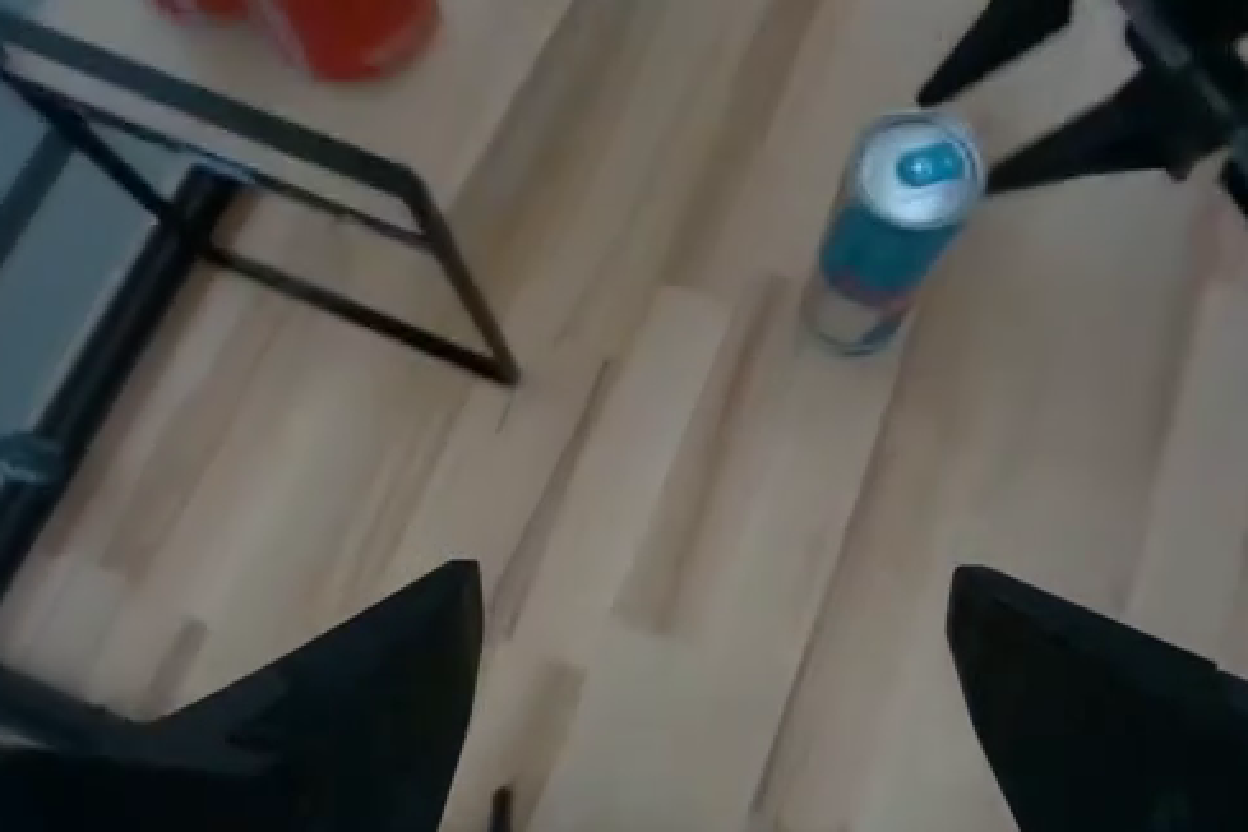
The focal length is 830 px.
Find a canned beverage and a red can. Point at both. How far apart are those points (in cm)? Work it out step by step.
Canned beverage: at (914, 182), depth ≈ 30.8 cm
Red can: at (345, 39), depth ≈ 28.8 cm
Offset in the image plane ≈ 21.0 cm
Depth offset = 30.8 − 28.8 = 2.0 cm
Distance = √(offset in the image plane² + depth offset²) = √(21.0² + 2.0²) = 21.1 cm
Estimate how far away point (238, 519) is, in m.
0.421
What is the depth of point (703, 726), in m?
0.391
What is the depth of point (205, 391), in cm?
44.0
